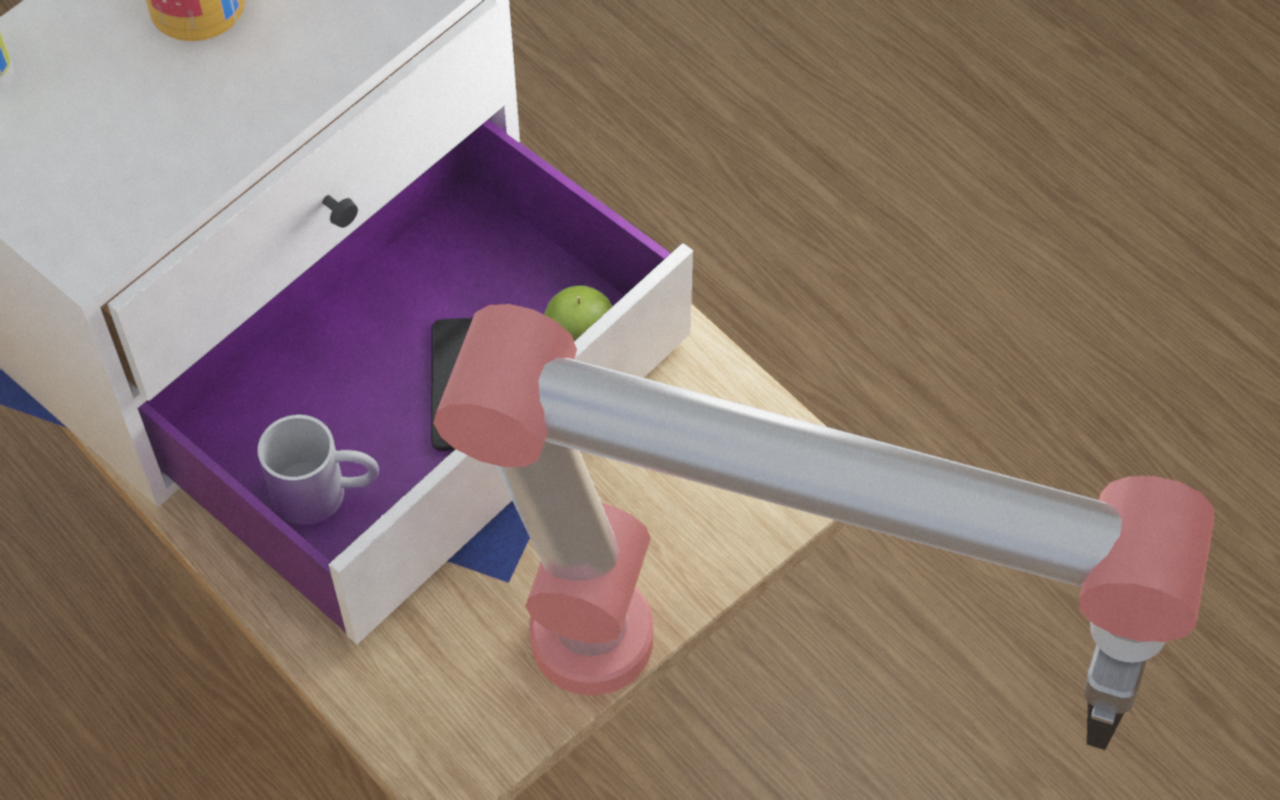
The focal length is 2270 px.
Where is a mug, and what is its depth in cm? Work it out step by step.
Pixel: (307, 469)
Endpoints: (274, 422), (340, 504)
Size in pixels = sqrt((340 - 274)^2 + (504 - 422)^2) = 105 px
Actual size: about 9.7 cm
Distance = focal length * actual size / size in pixels = 2270 * 9.7 / 105 = 209.7 cm
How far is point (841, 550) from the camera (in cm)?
277.4
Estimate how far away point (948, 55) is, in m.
3.186
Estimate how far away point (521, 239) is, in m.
2.238
